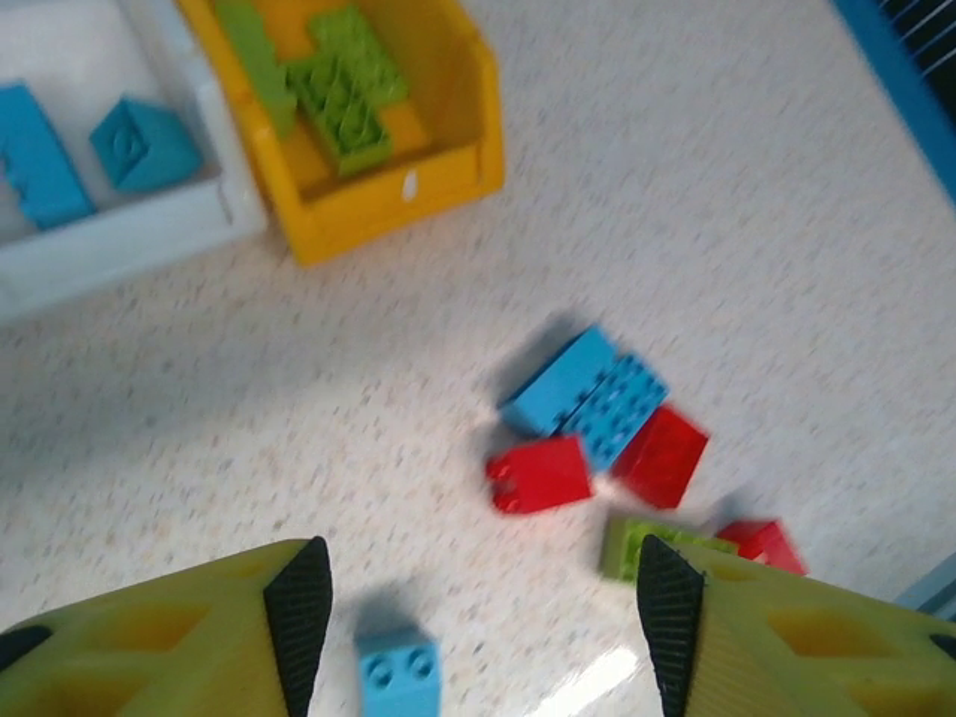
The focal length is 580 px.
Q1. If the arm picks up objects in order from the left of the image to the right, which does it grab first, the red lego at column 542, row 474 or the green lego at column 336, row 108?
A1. the green lego

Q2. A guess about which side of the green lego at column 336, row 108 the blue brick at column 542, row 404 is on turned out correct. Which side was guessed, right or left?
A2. right

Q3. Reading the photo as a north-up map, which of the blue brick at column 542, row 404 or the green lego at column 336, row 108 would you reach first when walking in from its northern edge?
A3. the green lego

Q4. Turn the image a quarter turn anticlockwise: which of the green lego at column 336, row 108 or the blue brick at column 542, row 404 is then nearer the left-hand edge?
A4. the green lego

